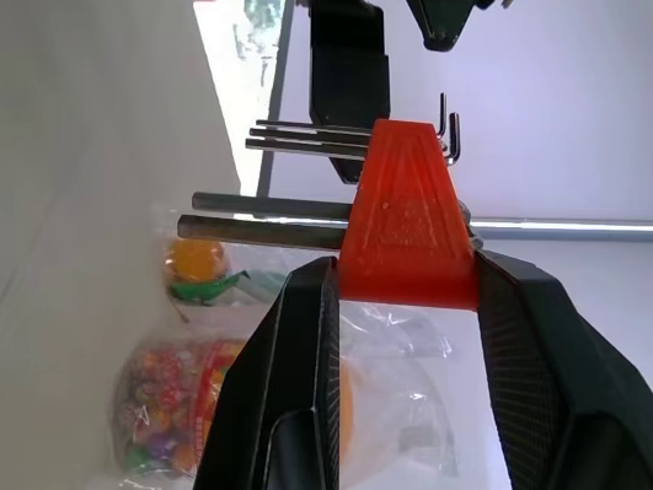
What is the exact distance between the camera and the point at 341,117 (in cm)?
15.3

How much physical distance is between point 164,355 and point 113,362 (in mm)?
46

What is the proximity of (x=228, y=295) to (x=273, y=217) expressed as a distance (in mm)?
378

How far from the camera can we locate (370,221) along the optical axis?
0.109 m

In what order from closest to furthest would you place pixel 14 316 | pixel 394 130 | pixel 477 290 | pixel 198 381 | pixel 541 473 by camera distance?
pixel 541 473 < pixel 477 290 < pixel 394 130 < pixel 14 316 < pixel 198 381

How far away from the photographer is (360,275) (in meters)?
0.099

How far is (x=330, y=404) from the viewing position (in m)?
0.067

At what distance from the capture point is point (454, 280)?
97 mm

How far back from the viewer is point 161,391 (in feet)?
1.297

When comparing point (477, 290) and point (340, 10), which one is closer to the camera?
point (477, 290)

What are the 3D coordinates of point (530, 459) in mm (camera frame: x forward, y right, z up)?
(69, 29, -31)

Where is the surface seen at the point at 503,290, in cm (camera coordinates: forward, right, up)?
(8.1, 3.0, -0.8)

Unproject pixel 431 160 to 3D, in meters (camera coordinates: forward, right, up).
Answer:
(0.124, 0.027, 0.022)

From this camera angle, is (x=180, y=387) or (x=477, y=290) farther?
(x=180, y=387)

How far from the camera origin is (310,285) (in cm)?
8.3

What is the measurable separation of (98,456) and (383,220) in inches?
14.16

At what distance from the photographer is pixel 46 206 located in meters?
0.315

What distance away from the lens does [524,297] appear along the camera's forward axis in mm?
73

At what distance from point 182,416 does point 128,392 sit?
5.9cm

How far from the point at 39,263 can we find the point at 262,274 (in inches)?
9.01

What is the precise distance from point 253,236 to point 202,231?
1.4 centimetres

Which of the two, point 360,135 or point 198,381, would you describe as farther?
point 198,381

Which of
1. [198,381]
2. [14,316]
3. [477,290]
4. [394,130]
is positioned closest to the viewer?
[477,290]
